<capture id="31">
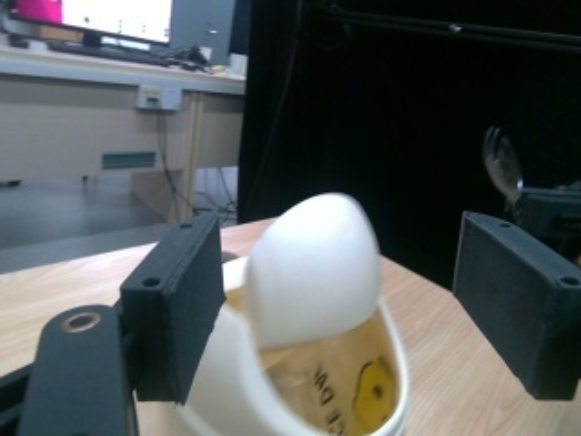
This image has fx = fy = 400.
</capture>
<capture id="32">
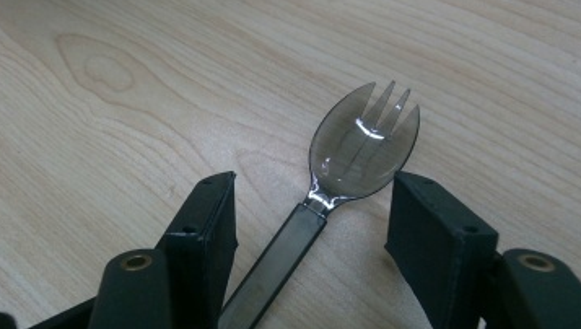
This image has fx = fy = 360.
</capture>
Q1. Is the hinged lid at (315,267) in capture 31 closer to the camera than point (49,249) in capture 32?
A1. No.

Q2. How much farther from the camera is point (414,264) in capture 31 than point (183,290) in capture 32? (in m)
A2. 1.33 metres.

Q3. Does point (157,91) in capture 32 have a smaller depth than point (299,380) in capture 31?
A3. Yes.

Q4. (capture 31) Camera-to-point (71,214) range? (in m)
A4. 1.82 metres.

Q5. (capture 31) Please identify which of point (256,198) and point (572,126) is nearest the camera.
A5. Point (572,126).

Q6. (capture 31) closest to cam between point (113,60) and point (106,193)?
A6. Point (113,60).

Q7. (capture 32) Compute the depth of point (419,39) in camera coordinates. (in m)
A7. 0.14 metres.

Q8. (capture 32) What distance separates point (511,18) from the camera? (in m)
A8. 0.15 metres.

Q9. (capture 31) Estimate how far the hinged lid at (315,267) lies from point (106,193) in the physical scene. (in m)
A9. 2.18 metres.

